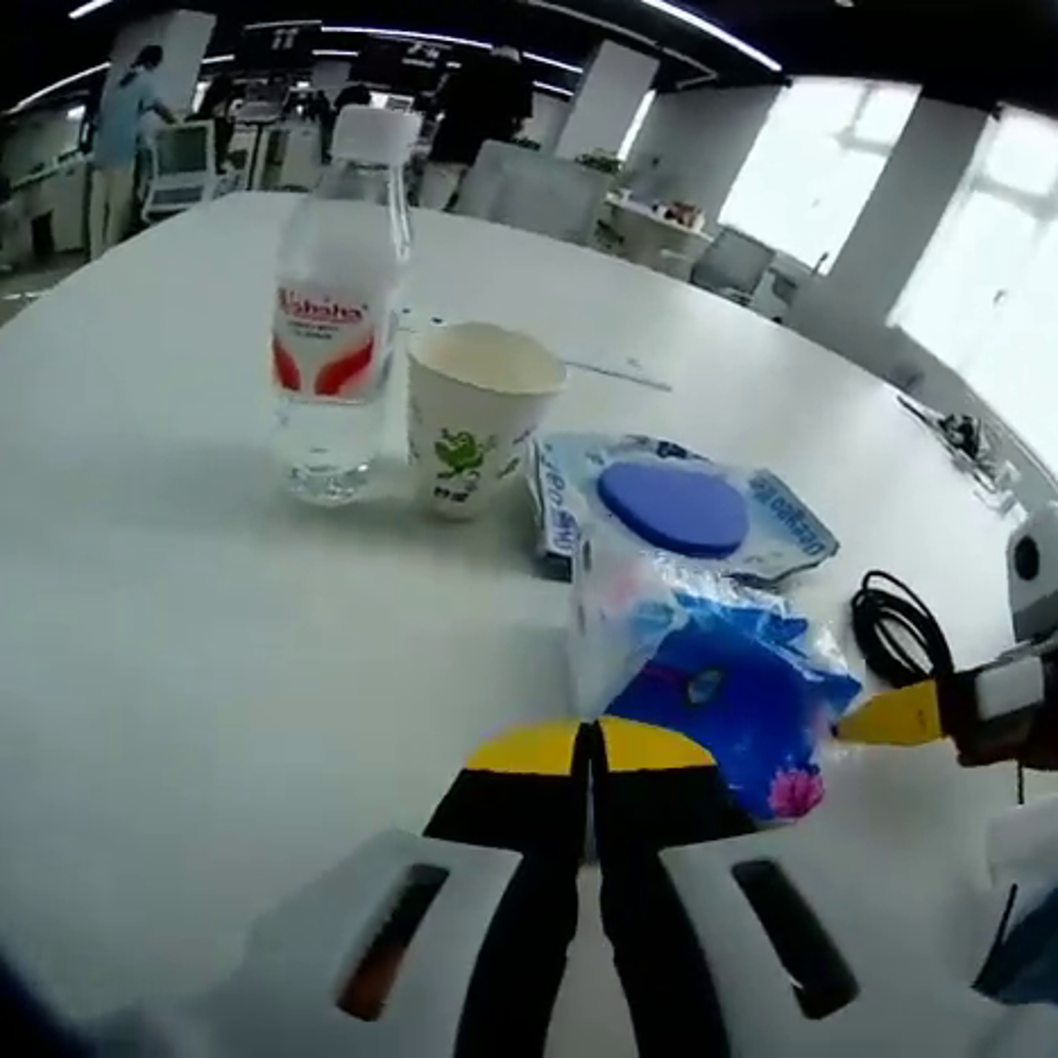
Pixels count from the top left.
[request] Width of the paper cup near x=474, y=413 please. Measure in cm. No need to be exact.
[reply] 6 centimeters
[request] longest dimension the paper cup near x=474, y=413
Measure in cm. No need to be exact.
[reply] 9 centimeters
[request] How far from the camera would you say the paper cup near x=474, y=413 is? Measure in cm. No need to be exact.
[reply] 19 centimeters
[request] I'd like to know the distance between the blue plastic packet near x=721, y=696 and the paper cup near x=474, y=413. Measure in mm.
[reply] 144 millimeters
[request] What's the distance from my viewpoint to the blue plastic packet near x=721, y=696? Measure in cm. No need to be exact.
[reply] 16 centimeters
